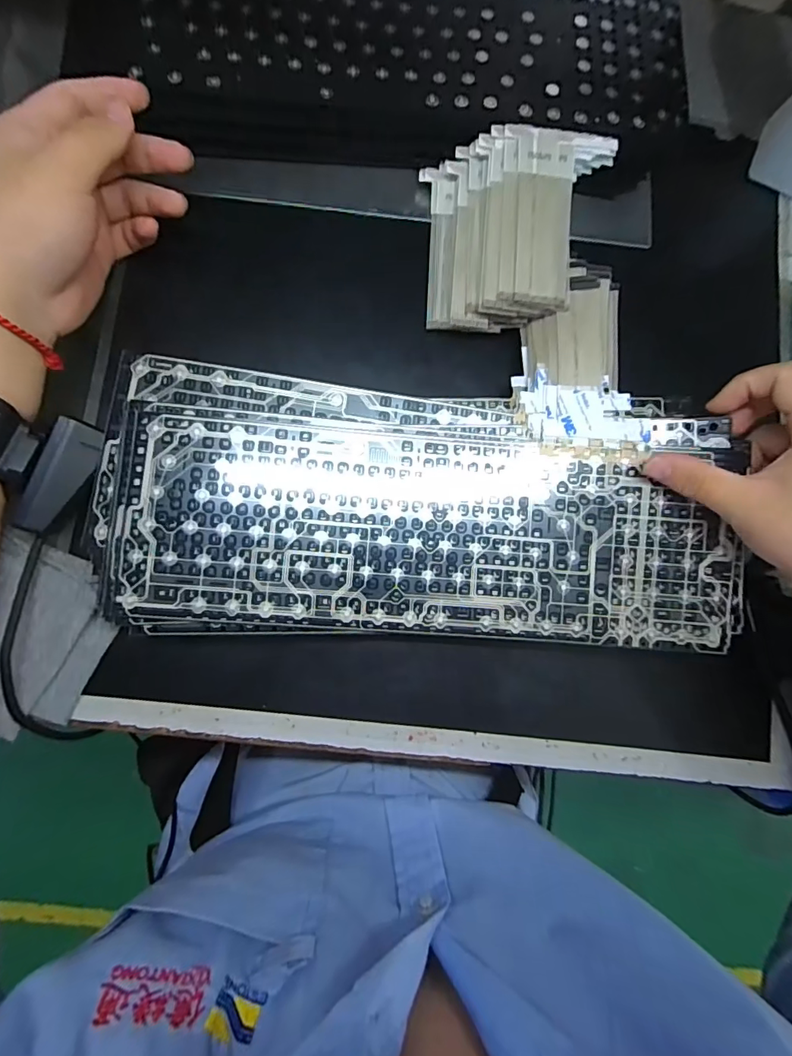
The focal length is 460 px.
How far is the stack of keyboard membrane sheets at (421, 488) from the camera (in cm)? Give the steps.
Edge pixels: (90, 513), (736, 537)
True size ≈ 39.3 cm
Size in pixels = √((736 − 90)² + (537 − 513)²) = 646 px
Depth = focal length × true size / size in pixels = 460 × 39.3 / 646 = 28.0 cm
